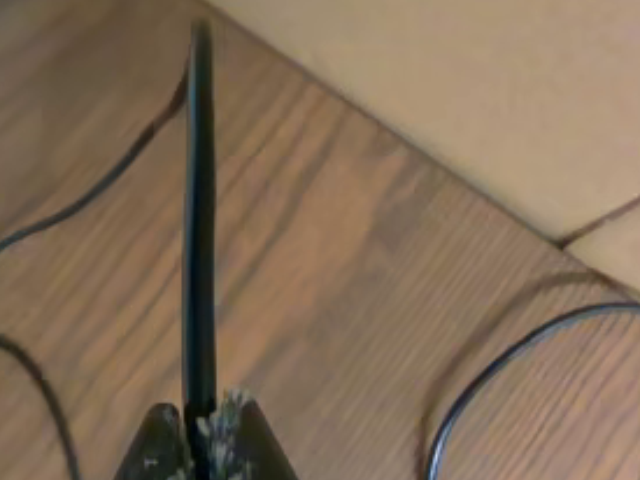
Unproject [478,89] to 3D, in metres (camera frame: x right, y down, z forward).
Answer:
(0.062, -0.061, 0.317)

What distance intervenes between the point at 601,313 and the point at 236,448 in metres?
0.321

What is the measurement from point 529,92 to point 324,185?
111mm

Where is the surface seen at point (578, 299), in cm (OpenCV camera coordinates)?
(11.6, 2.6, 37.4)

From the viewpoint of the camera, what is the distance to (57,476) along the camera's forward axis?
32.8 cm

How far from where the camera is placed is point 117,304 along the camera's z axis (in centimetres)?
34.9

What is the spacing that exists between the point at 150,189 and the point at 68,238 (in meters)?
0.046

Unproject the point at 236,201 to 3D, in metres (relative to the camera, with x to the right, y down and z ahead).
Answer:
(-0.042, -0.019, 0.368)

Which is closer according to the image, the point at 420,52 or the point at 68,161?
the point at 420,52

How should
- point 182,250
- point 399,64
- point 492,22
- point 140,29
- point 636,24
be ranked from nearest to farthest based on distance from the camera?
point 636,24, point 492,22, point 399,64, point 182,250, point 140,29

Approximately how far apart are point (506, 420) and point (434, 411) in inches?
1.23

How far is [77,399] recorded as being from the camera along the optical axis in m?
0.337

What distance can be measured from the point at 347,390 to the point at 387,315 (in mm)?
39

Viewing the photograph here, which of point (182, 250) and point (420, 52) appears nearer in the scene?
point (420, 52)

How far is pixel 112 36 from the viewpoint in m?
0.383

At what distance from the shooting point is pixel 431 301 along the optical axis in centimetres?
36.6

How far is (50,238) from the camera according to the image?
353mm

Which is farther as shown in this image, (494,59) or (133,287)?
(133,287)

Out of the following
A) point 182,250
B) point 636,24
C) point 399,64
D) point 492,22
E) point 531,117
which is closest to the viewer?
point 636,24

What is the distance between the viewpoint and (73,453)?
33.1 cm

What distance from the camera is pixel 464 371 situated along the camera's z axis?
1.181ft

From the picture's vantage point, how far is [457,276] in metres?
0.371

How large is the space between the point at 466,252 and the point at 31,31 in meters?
0.249
